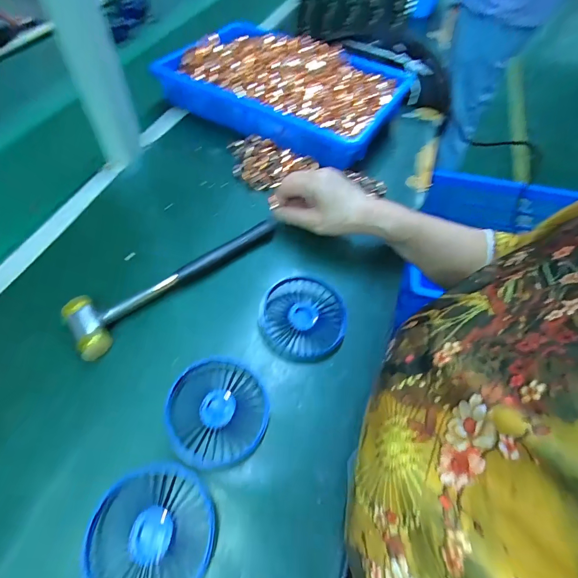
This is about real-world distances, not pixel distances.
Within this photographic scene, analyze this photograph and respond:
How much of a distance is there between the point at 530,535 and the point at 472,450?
41 millimetres

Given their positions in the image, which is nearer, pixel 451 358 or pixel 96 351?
pixel 451 358

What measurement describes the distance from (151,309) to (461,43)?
41.14 inches

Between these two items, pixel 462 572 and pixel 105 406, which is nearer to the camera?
pixel 462 572

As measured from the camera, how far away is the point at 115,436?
0.279 m

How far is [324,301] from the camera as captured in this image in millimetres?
369

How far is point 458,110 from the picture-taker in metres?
1.021

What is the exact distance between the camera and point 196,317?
0.357 meters

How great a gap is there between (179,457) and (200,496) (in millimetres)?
33

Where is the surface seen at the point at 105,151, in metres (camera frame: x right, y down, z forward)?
(-0.259, -0.194, 0.444)

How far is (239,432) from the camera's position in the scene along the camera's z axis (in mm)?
293

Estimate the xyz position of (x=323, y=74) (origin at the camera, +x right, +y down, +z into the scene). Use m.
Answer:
(0.052, -0.338, 0.515)

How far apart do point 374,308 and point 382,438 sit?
6.92 inches

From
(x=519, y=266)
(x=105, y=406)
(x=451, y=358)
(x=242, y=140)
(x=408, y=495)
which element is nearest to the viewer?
(x=408, y=495)

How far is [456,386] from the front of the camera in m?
0.212

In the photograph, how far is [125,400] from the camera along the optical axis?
0.298 metres

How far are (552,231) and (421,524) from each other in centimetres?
21.0

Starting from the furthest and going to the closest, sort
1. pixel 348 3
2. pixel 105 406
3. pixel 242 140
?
pixel 348 3
pixel 242 140
pixel 105 406

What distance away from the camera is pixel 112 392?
303 mm

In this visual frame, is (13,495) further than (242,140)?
No

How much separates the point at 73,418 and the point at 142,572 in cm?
13.4

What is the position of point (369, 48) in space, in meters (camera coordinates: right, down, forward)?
(0.146, -0.444, 0.607)

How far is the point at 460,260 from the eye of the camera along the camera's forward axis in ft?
1.265
